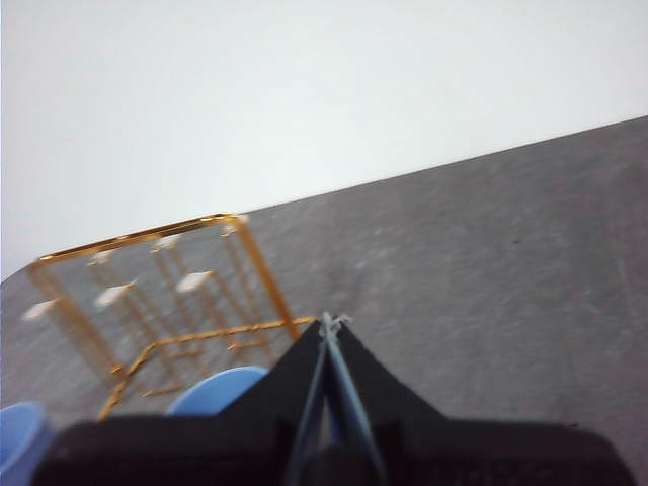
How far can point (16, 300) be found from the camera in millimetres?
844

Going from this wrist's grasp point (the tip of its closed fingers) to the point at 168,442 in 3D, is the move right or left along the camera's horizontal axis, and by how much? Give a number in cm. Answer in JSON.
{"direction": "left", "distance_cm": 2.0}

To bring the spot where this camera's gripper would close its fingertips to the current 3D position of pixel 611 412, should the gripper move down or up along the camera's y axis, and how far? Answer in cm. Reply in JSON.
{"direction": "down", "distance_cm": 8.7}

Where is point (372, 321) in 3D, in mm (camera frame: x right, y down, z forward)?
(41, 83, 472)

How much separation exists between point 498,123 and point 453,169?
0.324 ft

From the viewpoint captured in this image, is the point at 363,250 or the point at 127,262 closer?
the point at 363,250

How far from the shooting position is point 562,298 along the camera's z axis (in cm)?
41.6

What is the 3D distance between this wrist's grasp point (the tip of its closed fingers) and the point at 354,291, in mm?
407

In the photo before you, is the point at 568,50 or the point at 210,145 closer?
the point at 568,50

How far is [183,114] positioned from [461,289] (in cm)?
57.1

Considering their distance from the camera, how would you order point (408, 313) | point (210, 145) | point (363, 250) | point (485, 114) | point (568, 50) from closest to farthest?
point (408, 313), point (363, 250), point (568, 50), point (485, 114), point (210, 145)

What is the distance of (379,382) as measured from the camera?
9.2 centimetres

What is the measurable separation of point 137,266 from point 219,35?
409 mm

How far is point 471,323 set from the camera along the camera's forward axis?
1.394 feet

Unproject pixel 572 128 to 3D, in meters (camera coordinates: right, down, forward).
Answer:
(0.369, -0.174, 0.705)

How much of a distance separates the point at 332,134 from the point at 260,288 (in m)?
0.310

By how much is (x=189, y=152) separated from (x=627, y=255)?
0.687 metres

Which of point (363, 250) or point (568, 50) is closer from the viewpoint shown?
point (363, 250)

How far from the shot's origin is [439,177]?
72.4cm

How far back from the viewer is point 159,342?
56.1cm

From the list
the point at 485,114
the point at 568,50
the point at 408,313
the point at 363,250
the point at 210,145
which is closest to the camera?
the point at 408,313

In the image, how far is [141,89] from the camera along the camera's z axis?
0.776m

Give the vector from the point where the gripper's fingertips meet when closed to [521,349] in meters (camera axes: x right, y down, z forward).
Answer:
(0.157, 0.061, 0.258)

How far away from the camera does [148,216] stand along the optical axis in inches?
35.89

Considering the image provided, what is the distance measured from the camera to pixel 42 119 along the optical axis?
83.1cm

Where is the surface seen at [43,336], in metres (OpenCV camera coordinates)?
(-0.431, 0.142, 0.683)

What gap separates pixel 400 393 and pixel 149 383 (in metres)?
0.485
